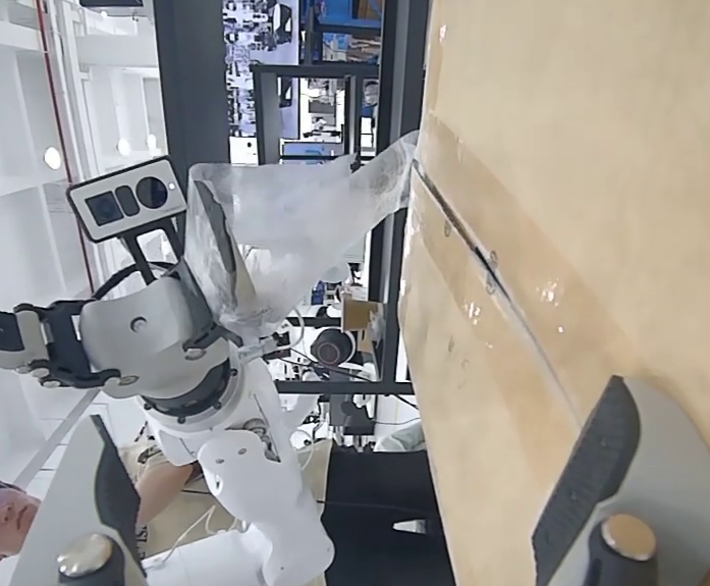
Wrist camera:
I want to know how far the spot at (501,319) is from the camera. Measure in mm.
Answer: 173 mm
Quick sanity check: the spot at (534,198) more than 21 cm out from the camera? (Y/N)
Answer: N
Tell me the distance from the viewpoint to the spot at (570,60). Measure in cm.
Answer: 12.9 cm
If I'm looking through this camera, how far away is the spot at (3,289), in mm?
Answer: 4550 mm
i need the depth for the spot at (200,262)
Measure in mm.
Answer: 233 mm
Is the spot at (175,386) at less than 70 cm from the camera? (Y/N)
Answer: Y
